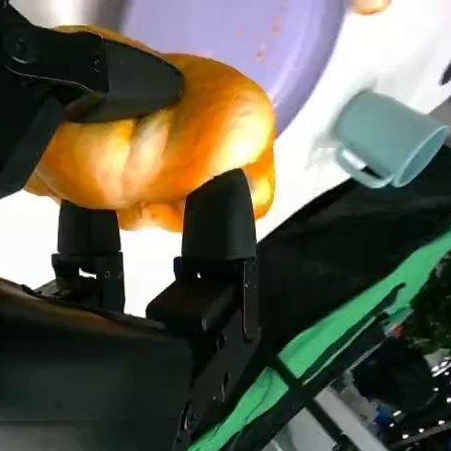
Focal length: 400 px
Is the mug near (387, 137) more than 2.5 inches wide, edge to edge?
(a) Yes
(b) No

a

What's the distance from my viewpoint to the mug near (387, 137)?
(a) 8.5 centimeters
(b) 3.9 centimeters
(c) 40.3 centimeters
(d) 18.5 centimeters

c

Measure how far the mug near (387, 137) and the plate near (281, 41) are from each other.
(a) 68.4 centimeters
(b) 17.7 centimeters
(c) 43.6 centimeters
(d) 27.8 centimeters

b

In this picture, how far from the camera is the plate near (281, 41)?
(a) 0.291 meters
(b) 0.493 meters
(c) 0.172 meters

a

